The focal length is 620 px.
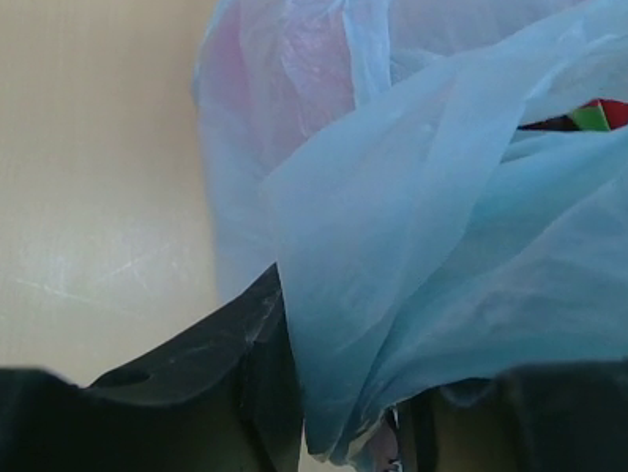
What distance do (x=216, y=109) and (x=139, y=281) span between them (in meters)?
0.09

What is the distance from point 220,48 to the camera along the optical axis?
304 mm

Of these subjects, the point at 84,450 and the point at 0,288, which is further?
the point at 0,288

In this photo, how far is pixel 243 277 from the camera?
0.981 feet

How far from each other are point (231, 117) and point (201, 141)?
0.068 feet

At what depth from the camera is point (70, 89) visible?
0.30 meters

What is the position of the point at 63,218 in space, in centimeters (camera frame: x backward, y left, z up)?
(-29.5, 11.4, 0.9)

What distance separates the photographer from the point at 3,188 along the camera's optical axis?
293 mm

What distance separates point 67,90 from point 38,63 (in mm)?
19

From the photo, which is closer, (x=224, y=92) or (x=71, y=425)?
(x=71, y=425)

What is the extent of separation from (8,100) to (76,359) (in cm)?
12.4

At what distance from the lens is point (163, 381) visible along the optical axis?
0.245 ft

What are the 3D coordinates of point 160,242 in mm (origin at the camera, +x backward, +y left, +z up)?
(-300, 72, -2)

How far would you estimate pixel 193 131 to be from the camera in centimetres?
30.9

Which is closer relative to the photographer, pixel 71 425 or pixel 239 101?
pixel 71 425

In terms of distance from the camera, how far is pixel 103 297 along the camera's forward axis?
0.29 meters

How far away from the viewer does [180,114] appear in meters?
0.31

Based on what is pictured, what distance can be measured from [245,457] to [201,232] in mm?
230

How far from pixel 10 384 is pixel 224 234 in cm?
26.6

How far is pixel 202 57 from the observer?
1.019ft

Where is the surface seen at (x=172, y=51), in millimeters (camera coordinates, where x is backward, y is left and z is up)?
(-313, 71, 93)
